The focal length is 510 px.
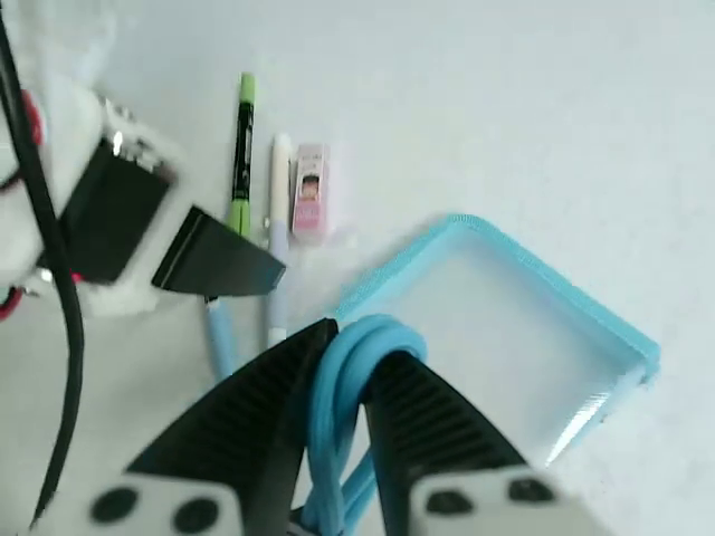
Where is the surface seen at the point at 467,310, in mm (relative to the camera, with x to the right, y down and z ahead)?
(67, 29, 294)

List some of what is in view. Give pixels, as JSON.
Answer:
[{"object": "clear pouch", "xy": [491, 325]}]

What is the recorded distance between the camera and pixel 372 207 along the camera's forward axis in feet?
1.101

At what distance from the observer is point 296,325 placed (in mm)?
308

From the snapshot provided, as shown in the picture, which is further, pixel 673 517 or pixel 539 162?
pixel 539 162

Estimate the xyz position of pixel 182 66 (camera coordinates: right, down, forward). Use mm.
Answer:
(-143, -164, 425)

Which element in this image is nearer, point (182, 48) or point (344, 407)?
point (344, 407)

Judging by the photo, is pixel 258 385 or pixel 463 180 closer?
pixel 258 385

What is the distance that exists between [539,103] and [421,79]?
85 millimetres

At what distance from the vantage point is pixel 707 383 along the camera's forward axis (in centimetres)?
25.7

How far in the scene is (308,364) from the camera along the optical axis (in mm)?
120

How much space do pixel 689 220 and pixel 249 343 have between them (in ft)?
0.886

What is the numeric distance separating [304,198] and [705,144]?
0.831 ft

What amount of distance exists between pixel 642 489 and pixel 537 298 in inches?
4.16

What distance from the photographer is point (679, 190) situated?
11.92 inches

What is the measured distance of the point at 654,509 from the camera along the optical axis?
0.783 ft

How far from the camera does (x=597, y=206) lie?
307 millimetres

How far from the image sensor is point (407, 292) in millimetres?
306
